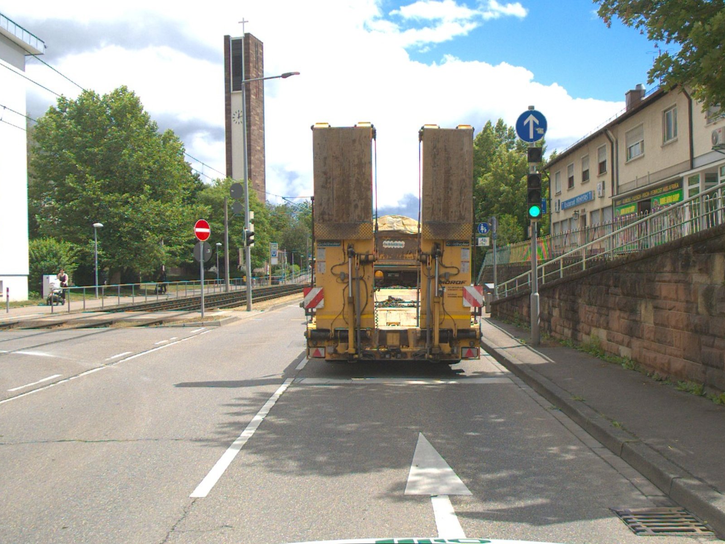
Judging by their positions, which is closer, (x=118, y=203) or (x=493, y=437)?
(x=493, y=437)

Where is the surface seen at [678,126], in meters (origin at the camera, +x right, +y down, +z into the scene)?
(11.98, -5.27, 27.26)

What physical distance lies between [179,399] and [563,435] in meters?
4.56

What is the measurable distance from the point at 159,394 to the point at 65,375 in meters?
2.40

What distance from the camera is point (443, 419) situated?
7.55 m

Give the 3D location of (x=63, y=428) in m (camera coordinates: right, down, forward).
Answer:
(-2.88, 1.44, 7.22)

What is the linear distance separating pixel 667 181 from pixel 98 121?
119ft

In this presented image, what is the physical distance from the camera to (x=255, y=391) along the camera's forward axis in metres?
9.47

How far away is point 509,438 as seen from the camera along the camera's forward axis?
263 inches

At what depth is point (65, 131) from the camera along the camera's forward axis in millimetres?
50308

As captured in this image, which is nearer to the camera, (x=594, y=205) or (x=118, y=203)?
(x=594, y=205)

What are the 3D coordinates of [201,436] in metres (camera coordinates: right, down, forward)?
(-1.51, 1.47, 6.94)

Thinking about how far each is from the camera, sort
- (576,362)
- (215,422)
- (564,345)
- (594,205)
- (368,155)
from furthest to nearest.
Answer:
1. (594,205)
2. (564,345)
3. (576,362)
4. (368,155)
5. (215,422)

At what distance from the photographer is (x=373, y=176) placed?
9.99 metres

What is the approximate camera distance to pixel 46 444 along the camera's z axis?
6.68 m

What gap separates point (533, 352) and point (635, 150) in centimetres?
2303

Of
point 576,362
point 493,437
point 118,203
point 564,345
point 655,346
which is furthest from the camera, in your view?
point 118,203

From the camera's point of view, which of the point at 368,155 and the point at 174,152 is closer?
the point at 368,155

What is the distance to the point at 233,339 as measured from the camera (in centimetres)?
1691

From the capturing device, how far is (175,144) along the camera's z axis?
5108cm

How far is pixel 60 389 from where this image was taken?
964 centimetres

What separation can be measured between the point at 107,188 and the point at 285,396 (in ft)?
142

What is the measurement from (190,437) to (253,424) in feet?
2.41
